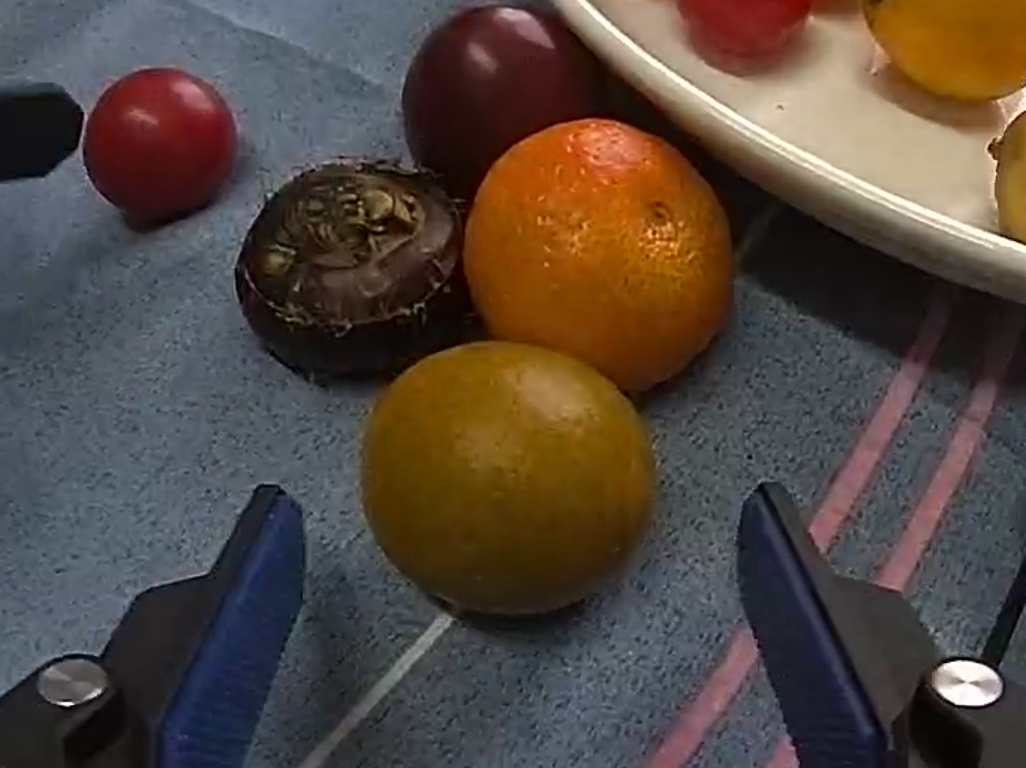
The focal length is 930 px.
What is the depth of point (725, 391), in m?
0.149
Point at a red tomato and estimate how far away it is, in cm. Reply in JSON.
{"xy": [161, 139], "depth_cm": 16.7}
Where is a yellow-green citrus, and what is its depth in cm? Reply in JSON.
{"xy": [505, 476], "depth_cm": 10.9}
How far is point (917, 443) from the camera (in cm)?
14.0
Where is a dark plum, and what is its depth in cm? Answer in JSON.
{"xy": [498, 87], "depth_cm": 15.6}
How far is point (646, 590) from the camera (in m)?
0.129
